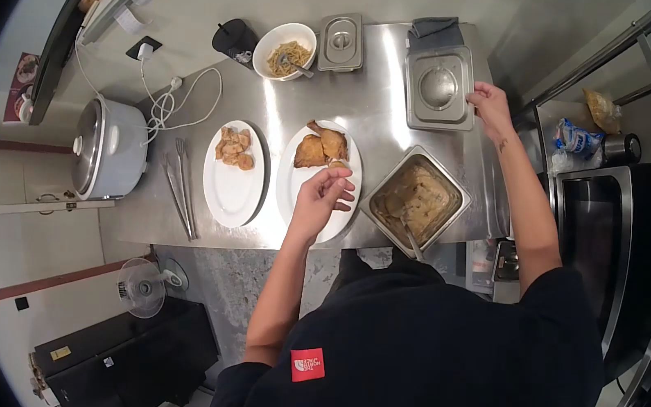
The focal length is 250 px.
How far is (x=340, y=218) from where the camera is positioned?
0.573 metres

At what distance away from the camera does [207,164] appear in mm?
679

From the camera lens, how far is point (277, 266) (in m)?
0.354

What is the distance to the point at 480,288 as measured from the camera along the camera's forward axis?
0.957 metres

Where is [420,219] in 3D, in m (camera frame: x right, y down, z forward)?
(0.211, 0.037, 0.533)

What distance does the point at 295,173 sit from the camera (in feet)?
2.014

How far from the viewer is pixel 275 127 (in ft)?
13.449

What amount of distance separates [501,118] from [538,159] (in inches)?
15.13

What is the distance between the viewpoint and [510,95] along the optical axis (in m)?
0.939

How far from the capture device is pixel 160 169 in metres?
0.744

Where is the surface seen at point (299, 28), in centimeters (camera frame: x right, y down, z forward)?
(-8.0, -45.6, 54.1)

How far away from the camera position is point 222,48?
50.7 cm

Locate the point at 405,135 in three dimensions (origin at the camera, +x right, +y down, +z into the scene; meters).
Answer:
(0.969, -0.834, 2.885)

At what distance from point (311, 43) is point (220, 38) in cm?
24.2

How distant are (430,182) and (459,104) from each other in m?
0.193
